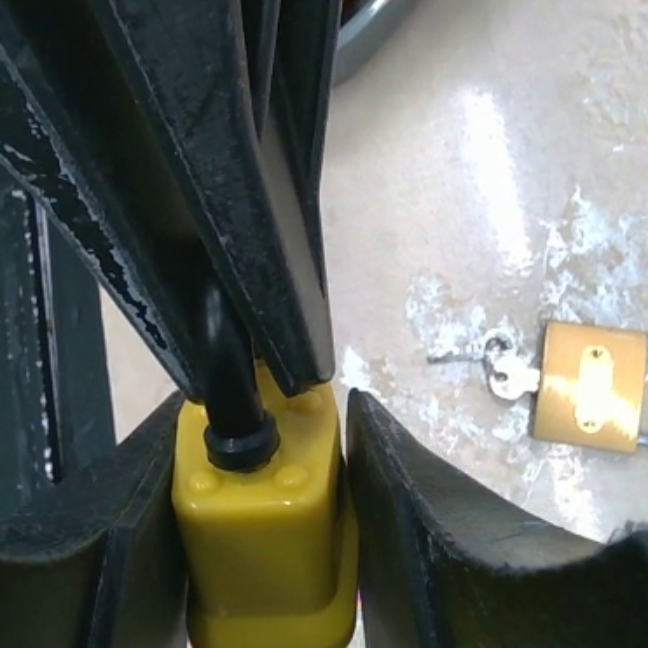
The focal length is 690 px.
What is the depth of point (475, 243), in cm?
35.3
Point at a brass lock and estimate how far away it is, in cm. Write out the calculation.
Location: (592, 367)
Edge pixels: (584, 443), (598, 327)
Apparent span = √((598 - 584)² + (443 - 327)²) = 117 px
Actual span ≈ 5.4 cm
Distance from the camera = focal length · actual span / apparent span = 690 · 5.4 / 117 = 31.8 cm
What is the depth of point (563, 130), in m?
0.352
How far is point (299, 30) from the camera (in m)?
0.101
